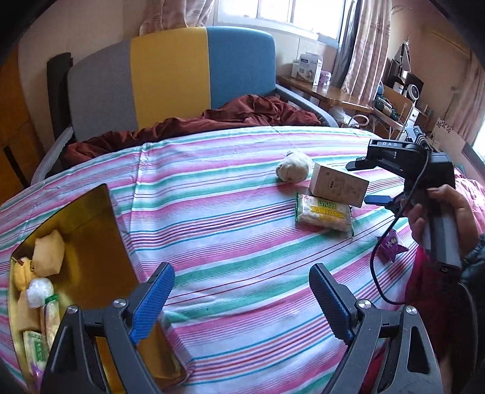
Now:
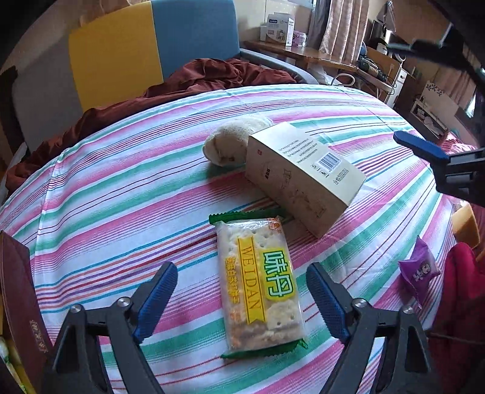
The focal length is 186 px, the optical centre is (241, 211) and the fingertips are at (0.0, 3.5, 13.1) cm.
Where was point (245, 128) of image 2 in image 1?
[300, 160]
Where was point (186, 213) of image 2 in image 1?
[266, 198]
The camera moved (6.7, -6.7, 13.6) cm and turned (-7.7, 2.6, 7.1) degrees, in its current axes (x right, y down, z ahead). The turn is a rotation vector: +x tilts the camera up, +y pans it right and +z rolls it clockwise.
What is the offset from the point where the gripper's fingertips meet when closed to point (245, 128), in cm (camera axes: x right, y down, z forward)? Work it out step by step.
Match in image 1: (300, 160)
Lens distortion: too large to triangulate
Depth by eye ≈ 16.3 cm
Right of the camera ≈ 0.4 cm
Down from the camera ≈ -7.8 cm
From the fingertips = (right, down, depth) - fingertips = (0.4, -7.8, 16.3) - (0.0, 3.5, 13.1) = (0.4, -11.3, 3.2) cm
Between the fingers? no
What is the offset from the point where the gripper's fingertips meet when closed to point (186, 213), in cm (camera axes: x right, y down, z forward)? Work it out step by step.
Match in image 1: (266, 198)
Lens distortion: small
Corrected for the turn = (266, 198) rotated by (7.7, -2.6, -7.1) degrees = (254, 170)
Parallax in x = 254 - 186 = 68 px
Pixels from centre = 254 - 241 = 13 px
Depth = (focal length · move right - pixels from centre · move ahead) / parallax = (186 · 6.7 - 13 · 13.6) / 68 = (1246.2 - 176.8) / 68 = 1069.4 / 68 = 15.7 cm
Right of the camera ≈ -4.8 cm
Down from the camera ≈ 0.1 cm
From the fingertips = (right, down, depth) - fingertips = (-4.8, 0.1, 15.7) - (0.0, 3.5, 13.1) = (-4.8, -3.4, 2.6) cm
Between the fingers? no
